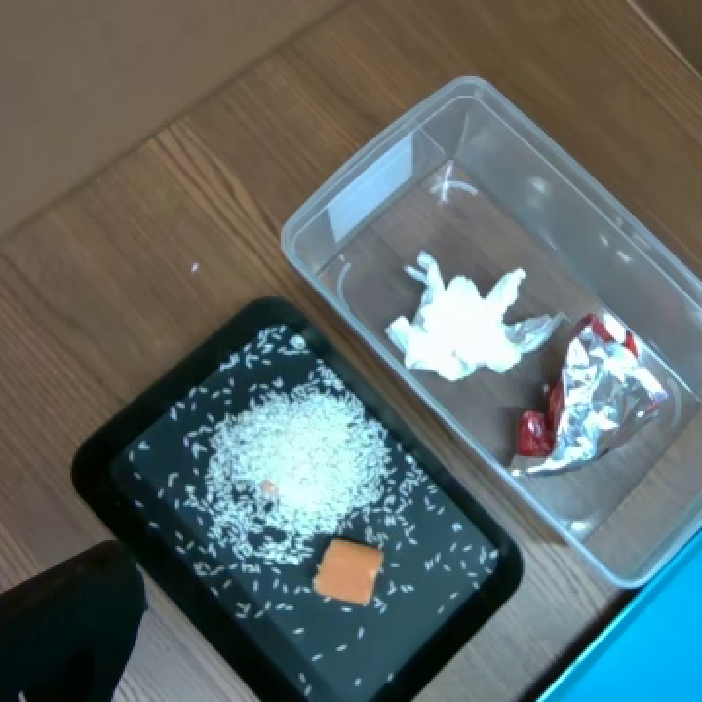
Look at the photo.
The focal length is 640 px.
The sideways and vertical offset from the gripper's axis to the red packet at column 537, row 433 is 6.6 cm to the right and 17.4 cm down.
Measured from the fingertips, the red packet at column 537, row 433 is 35.6 cm away.
